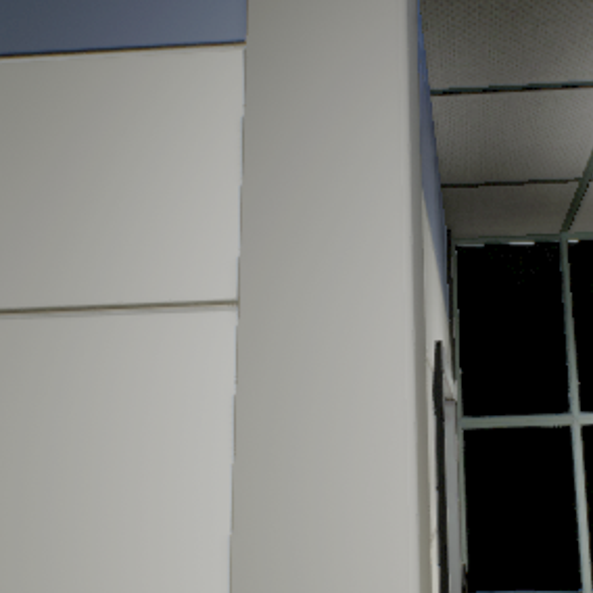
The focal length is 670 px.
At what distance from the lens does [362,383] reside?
3.59 ft

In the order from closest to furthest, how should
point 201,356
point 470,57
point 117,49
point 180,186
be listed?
point 201,356 < point 180,186 < point 117,49 < point 470,57

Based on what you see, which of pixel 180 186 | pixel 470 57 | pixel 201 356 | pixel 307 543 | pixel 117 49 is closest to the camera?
pixel 307 543

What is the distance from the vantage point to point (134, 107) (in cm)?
135

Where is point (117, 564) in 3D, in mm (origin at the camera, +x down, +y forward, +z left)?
(438, 1158, 276)

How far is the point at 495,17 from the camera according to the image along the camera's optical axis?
222 centimetres

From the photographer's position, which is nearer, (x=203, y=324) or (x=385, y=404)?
(x=385, y=404)

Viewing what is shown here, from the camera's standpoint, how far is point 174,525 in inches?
45.2

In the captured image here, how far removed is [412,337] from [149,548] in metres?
0.55

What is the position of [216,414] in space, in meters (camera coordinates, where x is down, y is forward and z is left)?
(0.20, 1.17, 0.12)

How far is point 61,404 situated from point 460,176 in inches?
107

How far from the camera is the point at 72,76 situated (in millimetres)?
1396

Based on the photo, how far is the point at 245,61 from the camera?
4.23 ft

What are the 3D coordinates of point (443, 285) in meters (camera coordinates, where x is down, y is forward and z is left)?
(-0.06, 3.45, -0.79)

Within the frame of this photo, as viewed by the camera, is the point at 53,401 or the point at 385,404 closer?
the point at 385,404

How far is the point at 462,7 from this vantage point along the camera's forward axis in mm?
2185

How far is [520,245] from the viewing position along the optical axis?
14.5 feet

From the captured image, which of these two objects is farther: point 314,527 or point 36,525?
point 36,525

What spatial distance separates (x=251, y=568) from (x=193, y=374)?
0.33 m

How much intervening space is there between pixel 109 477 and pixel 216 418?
0.20 metres

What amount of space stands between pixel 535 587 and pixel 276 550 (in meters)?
3.52

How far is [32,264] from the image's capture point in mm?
1324

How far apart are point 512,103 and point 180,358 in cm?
211
